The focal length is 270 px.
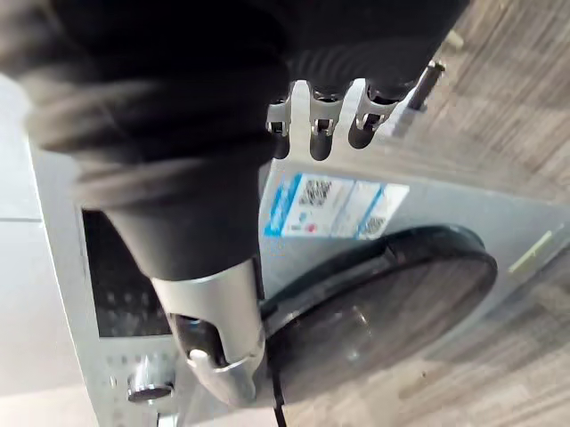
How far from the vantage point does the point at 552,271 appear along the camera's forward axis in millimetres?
491

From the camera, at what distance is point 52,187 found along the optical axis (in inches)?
5.59

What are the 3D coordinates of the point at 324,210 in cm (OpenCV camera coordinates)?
(3.7, -1.0, 21.0)

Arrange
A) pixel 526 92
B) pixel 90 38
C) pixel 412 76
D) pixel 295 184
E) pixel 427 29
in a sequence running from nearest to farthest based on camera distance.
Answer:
pixel 90 38
pixel 427 29
pixel 412 76
pixel 295 184
pixel 526 92

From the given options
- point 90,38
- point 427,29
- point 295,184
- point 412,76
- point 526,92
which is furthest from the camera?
point 526,92

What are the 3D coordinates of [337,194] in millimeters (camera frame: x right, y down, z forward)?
(46, -22, 205)

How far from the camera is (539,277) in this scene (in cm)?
50.9

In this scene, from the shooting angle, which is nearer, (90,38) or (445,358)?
(90,38)

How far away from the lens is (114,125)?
4.1cm

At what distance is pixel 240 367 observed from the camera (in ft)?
0.290

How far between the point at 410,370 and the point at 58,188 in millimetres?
920

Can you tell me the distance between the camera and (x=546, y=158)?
1.662ft

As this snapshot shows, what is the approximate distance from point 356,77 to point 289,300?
21.0 cm

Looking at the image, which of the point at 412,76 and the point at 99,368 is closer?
the point at 412,76

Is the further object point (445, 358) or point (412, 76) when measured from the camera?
point (445, 358)

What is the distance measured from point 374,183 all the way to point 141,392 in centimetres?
29.7

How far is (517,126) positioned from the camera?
54.9cm

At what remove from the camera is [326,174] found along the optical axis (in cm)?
19.2

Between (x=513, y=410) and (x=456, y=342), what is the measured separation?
0.519 feet

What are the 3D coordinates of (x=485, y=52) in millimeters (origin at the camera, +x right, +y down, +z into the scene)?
(470, -387, 599)

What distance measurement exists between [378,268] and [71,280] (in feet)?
0.780

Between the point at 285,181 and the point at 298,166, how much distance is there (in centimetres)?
1.4

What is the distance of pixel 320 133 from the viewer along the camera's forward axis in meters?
0.158
